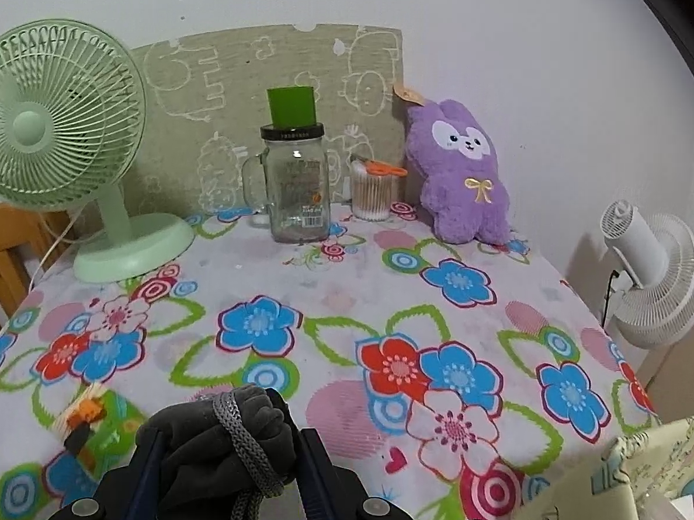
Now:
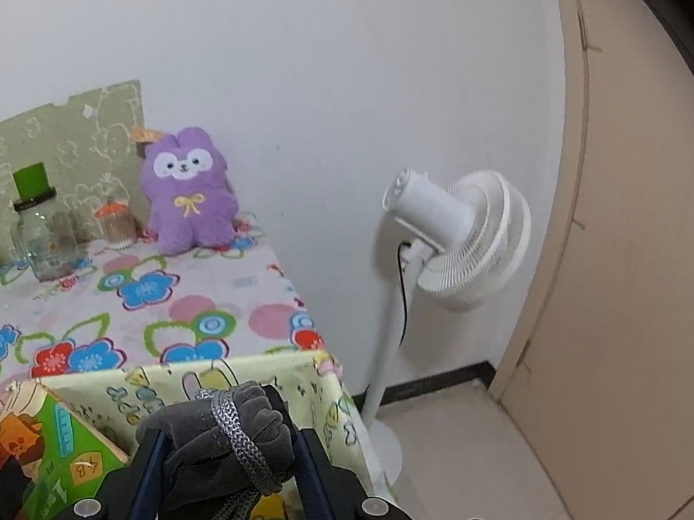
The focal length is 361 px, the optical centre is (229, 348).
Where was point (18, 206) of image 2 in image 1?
[271, 136]
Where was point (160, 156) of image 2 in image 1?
[438, 123]
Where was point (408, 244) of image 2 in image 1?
[617, 274]
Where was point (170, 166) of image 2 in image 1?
[453, 138]
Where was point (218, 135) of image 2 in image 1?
[478, 117]
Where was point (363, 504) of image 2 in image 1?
on the gripper
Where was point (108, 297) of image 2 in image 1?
[416, 283]
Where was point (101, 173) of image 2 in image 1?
[346, 124]
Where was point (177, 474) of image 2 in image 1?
on the gripper
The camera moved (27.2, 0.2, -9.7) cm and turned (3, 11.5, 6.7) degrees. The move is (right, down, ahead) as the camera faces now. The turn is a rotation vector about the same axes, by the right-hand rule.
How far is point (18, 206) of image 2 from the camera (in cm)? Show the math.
Same point in image 1: (271, 136)
Lens distortion: too large to triangulate
Depth: about 44.4 cm
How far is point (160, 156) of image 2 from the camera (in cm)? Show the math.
Same point in image 1: (438, 123)
Lens distortion: too large to triangulate
Depth: about 50.4 cm
